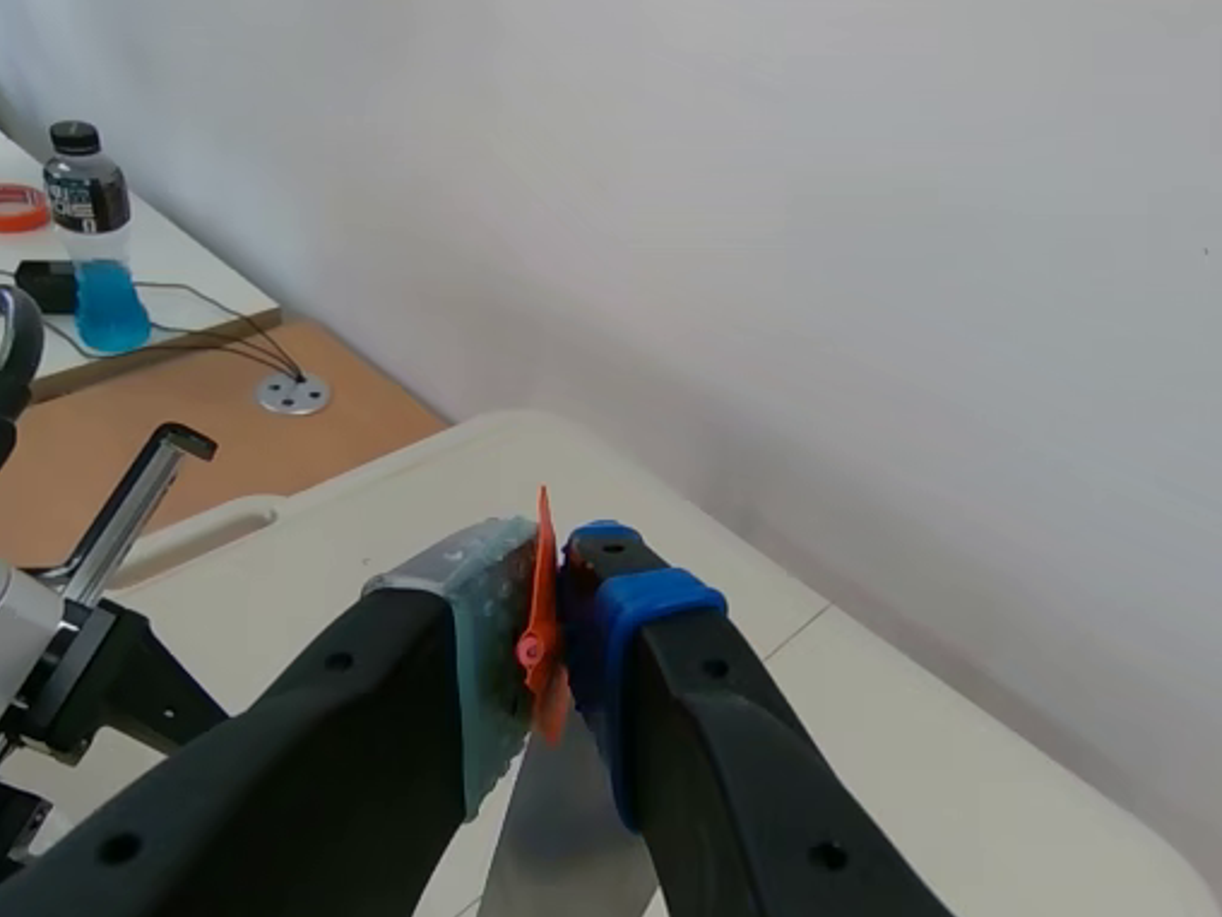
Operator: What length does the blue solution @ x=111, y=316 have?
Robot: 92 mm
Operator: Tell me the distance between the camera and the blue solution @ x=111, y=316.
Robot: 955 mm
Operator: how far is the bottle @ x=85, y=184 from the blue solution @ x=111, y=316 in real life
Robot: 147 mm
